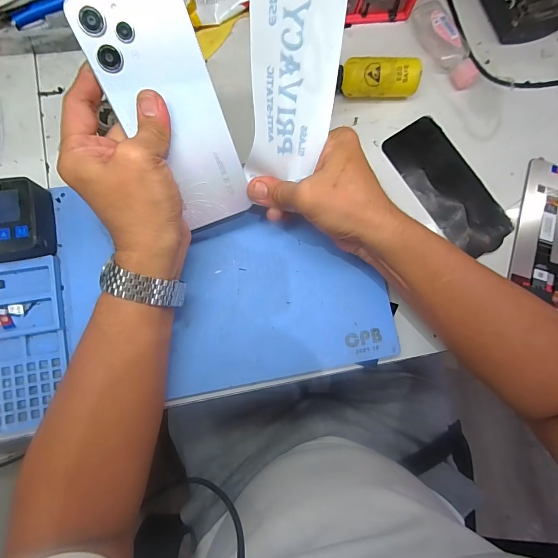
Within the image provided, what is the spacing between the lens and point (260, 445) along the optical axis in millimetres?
452

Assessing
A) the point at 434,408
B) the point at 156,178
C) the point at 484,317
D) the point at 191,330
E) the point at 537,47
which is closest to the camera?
the point at 156,178

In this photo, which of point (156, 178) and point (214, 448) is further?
point (214, 448)

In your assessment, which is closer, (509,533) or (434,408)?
(434,408)

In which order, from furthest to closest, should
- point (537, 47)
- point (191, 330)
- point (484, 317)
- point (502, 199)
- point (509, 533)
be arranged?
point (509, 533)
point (537, 47)
point (502, 199)
point (191, 330)
point (484, 317)

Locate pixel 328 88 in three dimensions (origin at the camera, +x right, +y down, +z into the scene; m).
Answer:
(0.039, -0.149, 0.264)

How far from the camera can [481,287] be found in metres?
0.263

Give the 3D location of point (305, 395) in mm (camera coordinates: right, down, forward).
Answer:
(43, 186, 524)

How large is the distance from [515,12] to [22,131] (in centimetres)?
56.4

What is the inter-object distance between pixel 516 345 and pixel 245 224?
0.855 feet

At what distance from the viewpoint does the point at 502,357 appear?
272 millimetres

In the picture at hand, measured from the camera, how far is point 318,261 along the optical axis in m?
0.337

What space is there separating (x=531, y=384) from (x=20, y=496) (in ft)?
1.301

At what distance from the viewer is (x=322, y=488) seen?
0.345 m

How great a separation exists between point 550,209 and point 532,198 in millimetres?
22

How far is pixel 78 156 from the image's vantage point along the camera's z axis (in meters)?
0.230

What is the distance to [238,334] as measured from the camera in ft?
1.061

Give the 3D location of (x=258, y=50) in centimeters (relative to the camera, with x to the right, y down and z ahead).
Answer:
(-1.5, -16.3, 24.2)

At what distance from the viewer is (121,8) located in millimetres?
226

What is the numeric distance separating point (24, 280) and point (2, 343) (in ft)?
0.194

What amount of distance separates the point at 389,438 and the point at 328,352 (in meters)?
0.222

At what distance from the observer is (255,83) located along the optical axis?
0.817ft

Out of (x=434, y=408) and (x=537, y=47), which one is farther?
(x=434, y=408)
